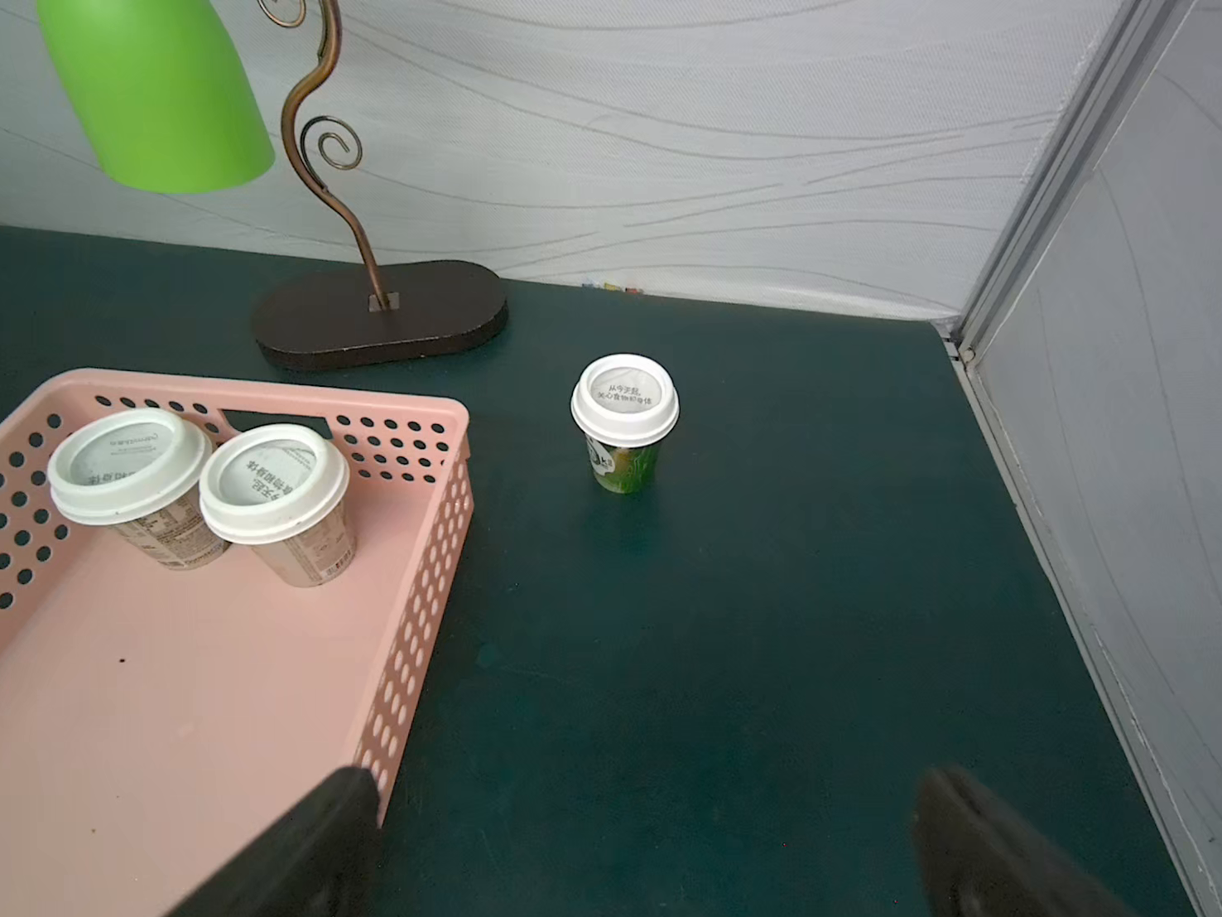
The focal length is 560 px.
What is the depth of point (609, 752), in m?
0.311
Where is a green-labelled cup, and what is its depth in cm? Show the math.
Position in the image: (623, 398)
Endpoints: (586, 436), (677, 403)
Span in pixels = √((677 - 586)² + (436 - 403)²) = 97 px
Actual span ≈ 6.4 cm
Depth = focal length · actual span / span in pixels = 560 · 6.4 / 97 = 36.9 cm
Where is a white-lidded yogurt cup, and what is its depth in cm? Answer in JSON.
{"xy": [275, 478], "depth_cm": 31.6}
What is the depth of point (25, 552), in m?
0.316
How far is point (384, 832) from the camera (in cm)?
27.9
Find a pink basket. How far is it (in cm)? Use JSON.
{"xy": [87, 712], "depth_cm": 30.0}
